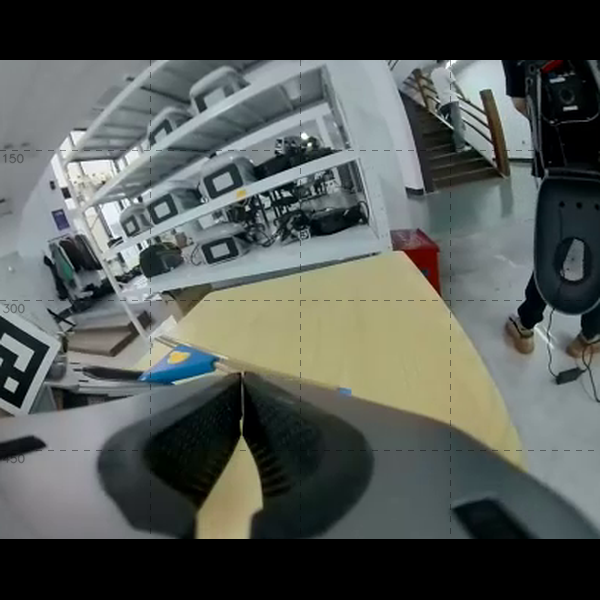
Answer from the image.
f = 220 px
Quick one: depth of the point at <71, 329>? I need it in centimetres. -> 273.1 cm
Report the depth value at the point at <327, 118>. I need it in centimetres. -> 482.2 cm
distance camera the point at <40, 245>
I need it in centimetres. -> 228.2 cm
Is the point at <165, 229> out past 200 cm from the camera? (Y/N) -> N
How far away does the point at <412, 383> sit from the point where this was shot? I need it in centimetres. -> 24.4 cm
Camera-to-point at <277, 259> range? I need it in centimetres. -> 118.0 cm
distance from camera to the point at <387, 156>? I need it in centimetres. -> 114.6 cm
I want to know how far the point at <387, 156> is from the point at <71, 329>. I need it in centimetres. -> 507.6 cm
